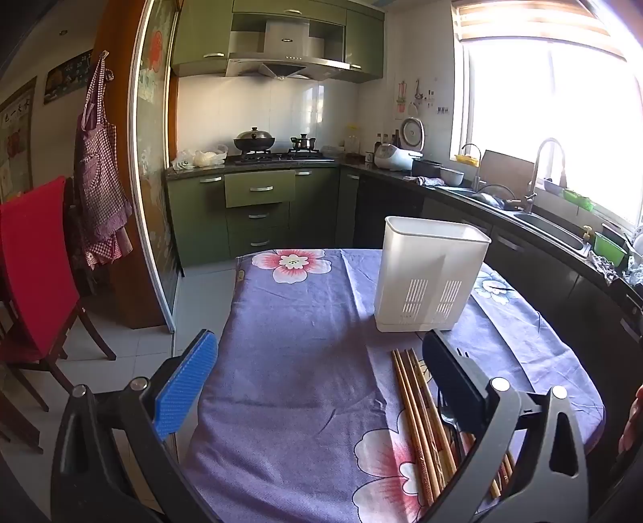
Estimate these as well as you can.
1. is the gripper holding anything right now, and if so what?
nothing, its jaws are open
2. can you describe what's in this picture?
a gripper with open jaws hovers over a table with a purple floral cloth, a white slotted container and a bunch of chopsticks, in a kitchen with green cabinets and a bright window.
3. Can you estimate how far the spot located at (289, 362) is from the white slotted holder located at (430, 274)? Answer in a sentence.
The straight-line distance between the white slotted holder located at (430, 274) and the spot located at (289, 362) is 0.211 meters.
4. Estimate how far from the lens the white slotted holder located at (430, 274) is. Answer in a sentence.
The picture puts the white slotted holder located at (430, 274) at a depth of 0.293 meters.
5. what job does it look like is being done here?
probably putting chopsticks into the holder
6. distance from camera to the surface at (515, 219)? Answer in a sentence.
The z-distance from the camera to the surface at (515, 219) is 0.725 meters.
